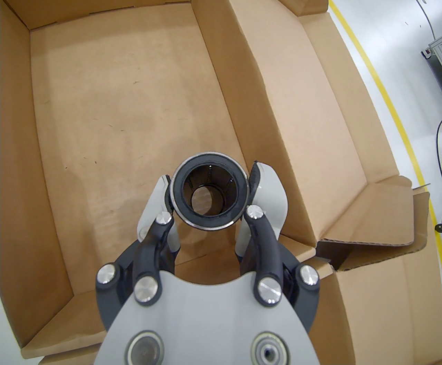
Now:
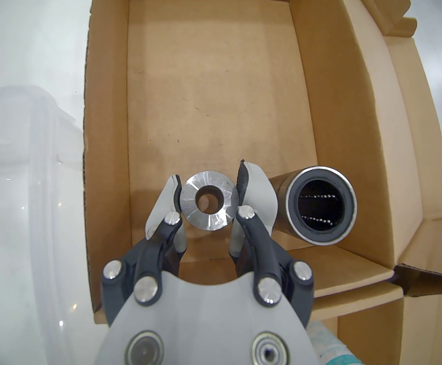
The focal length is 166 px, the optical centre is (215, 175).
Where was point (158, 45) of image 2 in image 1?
[61, 71]
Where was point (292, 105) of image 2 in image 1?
[208, 104]
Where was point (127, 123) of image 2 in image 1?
[40, 155]
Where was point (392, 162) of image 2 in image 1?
[295, 142]
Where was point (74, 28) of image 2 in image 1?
out of view
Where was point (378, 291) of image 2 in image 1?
hidden
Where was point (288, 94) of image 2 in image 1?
[202, 94]
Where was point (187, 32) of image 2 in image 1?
[89, 52]
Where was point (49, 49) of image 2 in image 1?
out of view
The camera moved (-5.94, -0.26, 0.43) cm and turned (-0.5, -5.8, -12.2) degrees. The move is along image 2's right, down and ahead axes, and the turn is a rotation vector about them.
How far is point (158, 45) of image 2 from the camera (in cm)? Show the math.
Same point in image 1: (61, 71)
Lens distortion: too large to triangulate
Depth by eye ≈ 17.7 cm
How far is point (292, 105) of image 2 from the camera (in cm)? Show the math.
Same point in image 1: (208, 104)
Lens distortion: small
With the camera's turn undone = (208, 104) rotated by (0.5, 5.8, 12.2) degrees = (240, 104)
Shift in x = 240 - 292 = -52 px
Pixels from centre = 240 - 215 = 25 px
Depth = (focal length * move right - pixels from centre * move ahead) / shift = (166 * (-5.94) - 25 * 0.43) / (-52) = (-986.04 - 10.75) / (-52) = -996.79 / (-52) = 19.2 cm
